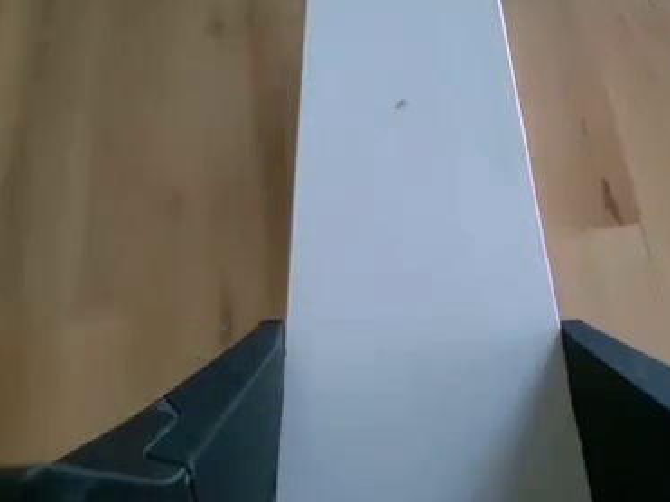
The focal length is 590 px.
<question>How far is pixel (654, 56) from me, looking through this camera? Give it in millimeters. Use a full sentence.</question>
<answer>Looking through the camera, pixel (654, 56) is about 233 millimeters away.</answer>
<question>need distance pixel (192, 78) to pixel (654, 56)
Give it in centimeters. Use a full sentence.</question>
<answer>The estimated distance from pixel (654, 56) to pixel (192, 78) is 19.8 centimeters.</answer>
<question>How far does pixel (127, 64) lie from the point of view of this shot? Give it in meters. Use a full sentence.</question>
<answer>Measured from the camera, pixel (127, 64) is 0.272 meters away.</answer>
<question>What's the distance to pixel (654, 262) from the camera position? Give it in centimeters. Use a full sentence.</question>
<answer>Along the camera's viewing axis, pixel (654, 262) is 20.3 centimeters out.</answer>
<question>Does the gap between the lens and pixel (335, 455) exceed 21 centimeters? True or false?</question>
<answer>false</answer>
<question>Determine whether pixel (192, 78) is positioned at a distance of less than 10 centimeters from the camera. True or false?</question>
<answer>false</answer>
